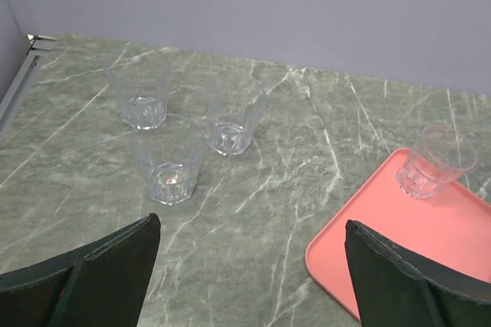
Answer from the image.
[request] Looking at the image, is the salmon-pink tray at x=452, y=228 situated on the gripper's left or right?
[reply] right
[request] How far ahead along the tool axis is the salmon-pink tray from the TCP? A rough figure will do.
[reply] 18 cm
